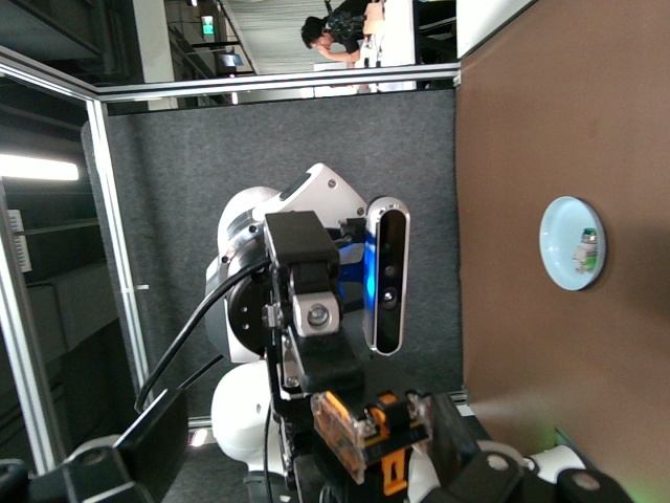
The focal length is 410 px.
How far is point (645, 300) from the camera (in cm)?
63.6
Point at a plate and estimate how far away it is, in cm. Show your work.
Location: (573, 245)
Edges: (572, 197), (572, 289)
Apparent span = 289 - 197 = 92 px
True span: about 18.0 cm
Depth = focal length * true span / apparent span = 410 * 18.0 / 92 = 80.2 cm
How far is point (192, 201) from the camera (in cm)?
144.6
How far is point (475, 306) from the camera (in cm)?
135.2
